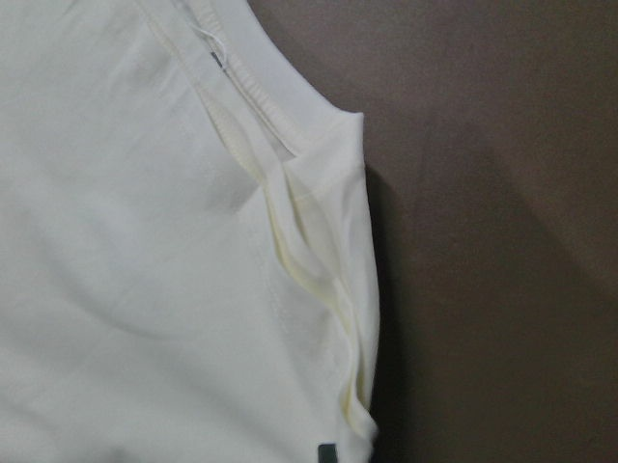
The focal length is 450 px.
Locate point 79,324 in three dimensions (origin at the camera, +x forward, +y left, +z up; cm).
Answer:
(24.4, 12.6, -5.2)

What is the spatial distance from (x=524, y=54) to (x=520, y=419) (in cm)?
15.9

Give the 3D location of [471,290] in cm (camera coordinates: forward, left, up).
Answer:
(19.8, -7.2, -2.7)

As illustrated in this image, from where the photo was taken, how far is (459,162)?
20.1cm

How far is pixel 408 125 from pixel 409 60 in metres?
0.031

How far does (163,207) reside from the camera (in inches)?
9.24

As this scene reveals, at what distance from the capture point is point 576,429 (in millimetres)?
186

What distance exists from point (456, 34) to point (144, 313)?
20.5 centimetres

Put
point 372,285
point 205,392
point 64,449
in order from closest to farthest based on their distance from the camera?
point 372,285
point 205,392
point 64,449

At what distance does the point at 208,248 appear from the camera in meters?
0.226

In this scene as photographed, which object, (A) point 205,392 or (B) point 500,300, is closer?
(B) point 500,300

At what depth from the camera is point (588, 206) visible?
18.7 cm

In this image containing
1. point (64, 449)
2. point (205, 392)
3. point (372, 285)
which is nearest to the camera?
point (372, 285)

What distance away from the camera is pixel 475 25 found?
0.658 ft

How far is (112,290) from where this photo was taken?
240 millimetres

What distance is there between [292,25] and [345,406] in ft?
0.590

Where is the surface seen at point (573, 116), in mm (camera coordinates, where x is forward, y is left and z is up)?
(190, -112, 49)

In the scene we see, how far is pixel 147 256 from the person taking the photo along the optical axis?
0.236 m

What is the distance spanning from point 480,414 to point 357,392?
2.41 inches

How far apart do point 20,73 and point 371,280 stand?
239 millimetres

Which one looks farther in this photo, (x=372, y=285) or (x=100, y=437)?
(x=100, y=437)

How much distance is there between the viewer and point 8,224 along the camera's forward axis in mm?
262

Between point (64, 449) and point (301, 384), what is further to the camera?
point (64, 449)
